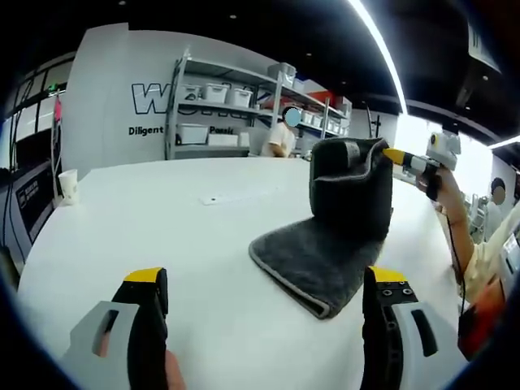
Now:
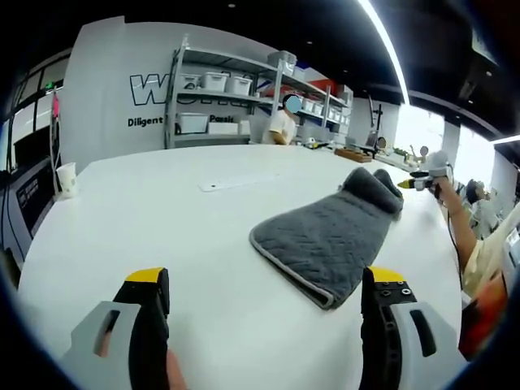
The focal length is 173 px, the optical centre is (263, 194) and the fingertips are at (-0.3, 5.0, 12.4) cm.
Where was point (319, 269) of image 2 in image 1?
[316, 281]
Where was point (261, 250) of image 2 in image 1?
[260, 263]
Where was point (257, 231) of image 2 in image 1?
[256, 245]
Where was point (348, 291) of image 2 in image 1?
[344, 302]
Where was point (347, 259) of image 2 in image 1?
[343, 271]
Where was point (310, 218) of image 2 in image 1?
[307, 231]
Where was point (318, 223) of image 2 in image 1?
[314, 236]
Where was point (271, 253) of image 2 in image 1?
[270, 265]
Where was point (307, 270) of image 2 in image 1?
[304, 282]
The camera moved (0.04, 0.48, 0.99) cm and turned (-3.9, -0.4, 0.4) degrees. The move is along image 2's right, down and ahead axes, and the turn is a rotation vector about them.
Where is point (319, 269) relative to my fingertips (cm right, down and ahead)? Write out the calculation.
In image 1: (316, 281)
Lens distortion: too large to triangulate
Estimated depth ≈ 18.4 cm
Right of the camera ≈ 6.8 cm
Down from the camera ≈ 9.0 cm
Offset = (right, down, depth) − fingertips = (6.8, 9.0, 18.4) − (-0.3, 5.0, 12.4) = (7.1, 4.0, 6.0) cm
Between the fingers? no
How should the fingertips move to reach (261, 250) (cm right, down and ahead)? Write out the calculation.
In image 1: (260, 263)
Lens distortion: small
With the camera's turn undone = (260, 263) rotated by (3.9, 0.4, -0.4) degrees = (262, 250)
Disparity in x = 262 − 261 = 1 px, too small to triangulate
Estimated depth ≈ 21.8 cm
Right of the camera ≈ -0.3 cm
Down from the camera ≈ 7.3 cm
Offset = (right, down, depth) − fingertips = (-0.3, 7.3, 21.8) − (-0.3, 5.0, 12.4) = (0.0, 2.3, 9.4) cm
Between the fingers? no
